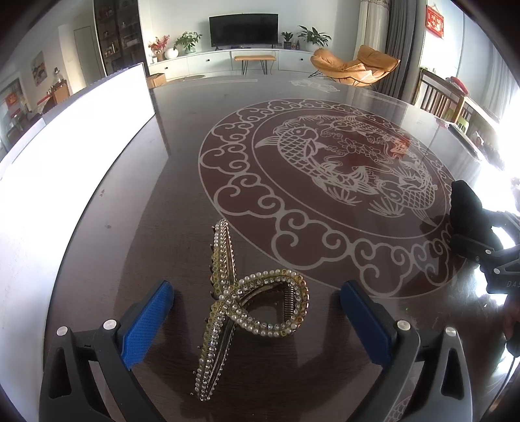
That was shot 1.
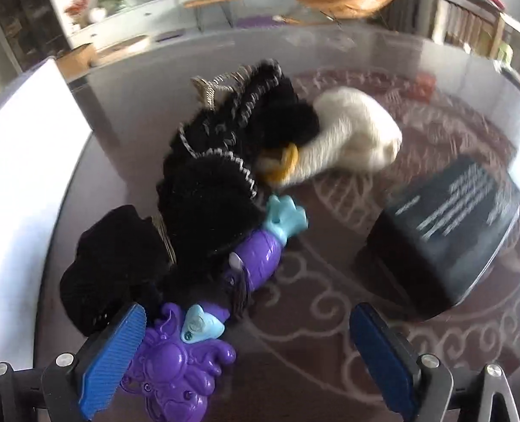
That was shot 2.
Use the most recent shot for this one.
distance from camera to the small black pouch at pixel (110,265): 102 millimeters
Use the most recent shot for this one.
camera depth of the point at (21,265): 128 millimeters
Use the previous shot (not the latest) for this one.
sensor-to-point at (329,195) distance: 159 millimeters
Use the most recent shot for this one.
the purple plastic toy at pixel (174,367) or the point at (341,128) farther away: The point at (341,128)
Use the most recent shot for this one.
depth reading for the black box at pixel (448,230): 119 millimeters
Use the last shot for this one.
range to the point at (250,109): 155 millimeters
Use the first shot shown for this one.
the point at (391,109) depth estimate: 318 millimeters
